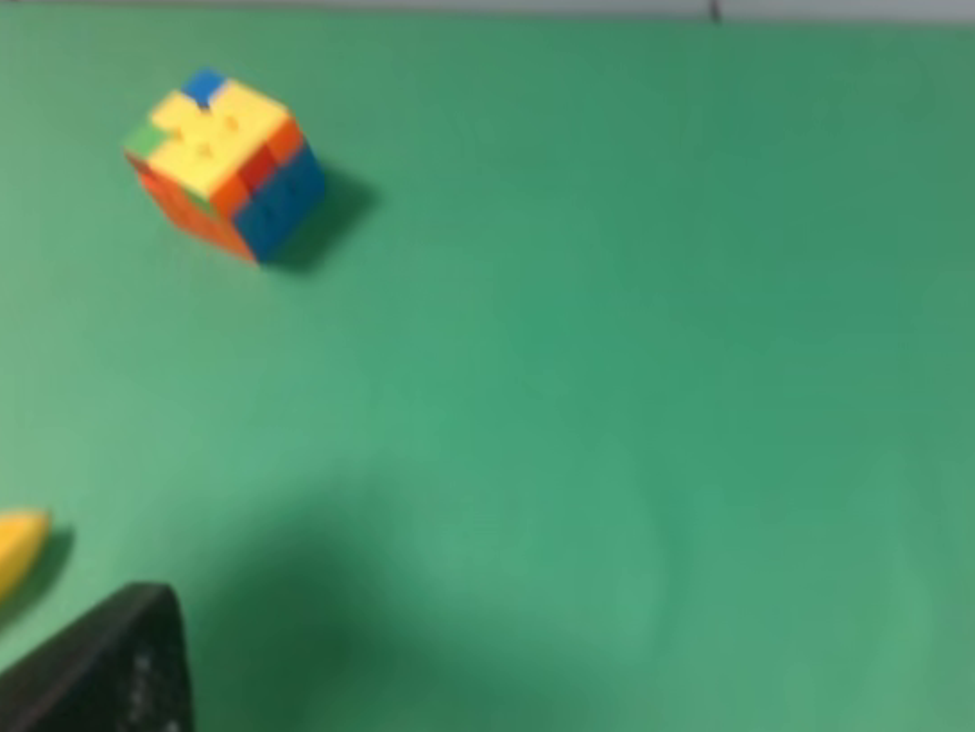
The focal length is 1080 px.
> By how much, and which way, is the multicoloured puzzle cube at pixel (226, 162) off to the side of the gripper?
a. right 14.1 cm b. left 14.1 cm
b.
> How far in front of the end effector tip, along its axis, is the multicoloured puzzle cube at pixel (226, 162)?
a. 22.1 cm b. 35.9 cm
b.
